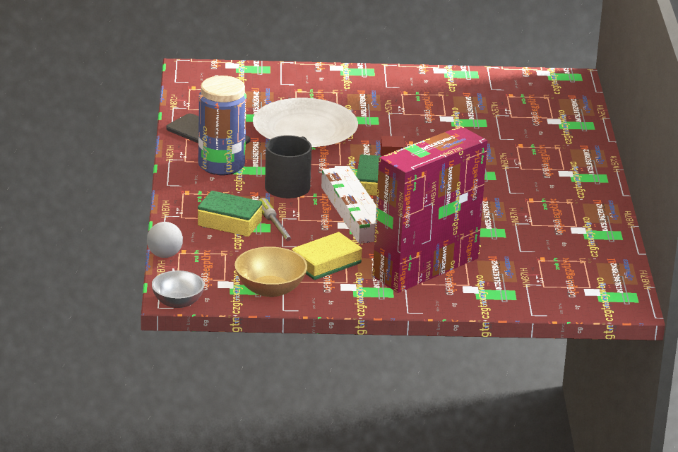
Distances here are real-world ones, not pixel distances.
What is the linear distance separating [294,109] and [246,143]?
0.144 m

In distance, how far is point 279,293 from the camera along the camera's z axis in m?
3.620

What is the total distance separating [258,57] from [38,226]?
3.249 feet

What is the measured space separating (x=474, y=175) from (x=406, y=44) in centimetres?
243.0

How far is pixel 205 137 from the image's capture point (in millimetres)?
3939

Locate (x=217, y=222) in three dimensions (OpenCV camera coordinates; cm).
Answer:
(-19.6, -0.6, 380.5)

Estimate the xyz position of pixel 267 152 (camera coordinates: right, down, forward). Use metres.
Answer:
(-0.118, -0.121, 3.896)

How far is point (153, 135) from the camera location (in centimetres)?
559.3

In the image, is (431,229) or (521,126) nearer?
(431,229)

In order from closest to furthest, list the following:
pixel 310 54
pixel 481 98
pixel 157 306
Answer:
pixel 157 306 → pixel 481 98 → pixel 310 54

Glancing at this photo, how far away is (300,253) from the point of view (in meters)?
3.706

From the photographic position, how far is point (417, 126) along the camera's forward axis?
13.618 feet

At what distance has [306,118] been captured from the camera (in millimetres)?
4153

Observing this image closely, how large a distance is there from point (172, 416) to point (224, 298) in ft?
3.316

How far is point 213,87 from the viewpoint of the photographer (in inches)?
154.13

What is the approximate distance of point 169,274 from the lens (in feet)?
11.934

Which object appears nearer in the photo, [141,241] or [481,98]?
[481,98]
